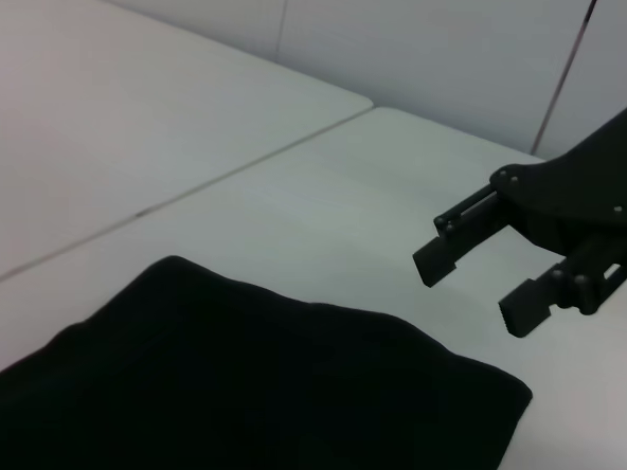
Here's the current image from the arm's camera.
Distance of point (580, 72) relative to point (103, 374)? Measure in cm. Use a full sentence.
The actual distance between point (103, 374) and point (580, 72) is close to 66.5 cm.
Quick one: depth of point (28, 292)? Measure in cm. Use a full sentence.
In this image, the depth of point (28, 292) is roughly 38.2 cm.
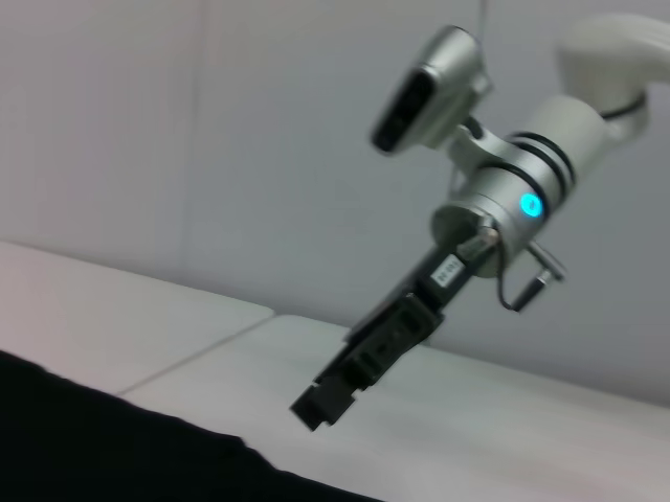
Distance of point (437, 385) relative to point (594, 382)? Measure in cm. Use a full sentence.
The actual distance between point (594, 382) and point (437, 385) is close to 23.2 cm.
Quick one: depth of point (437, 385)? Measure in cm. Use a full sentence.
In this image, the depth of point (437, 385) is roughly 70.9 cm.
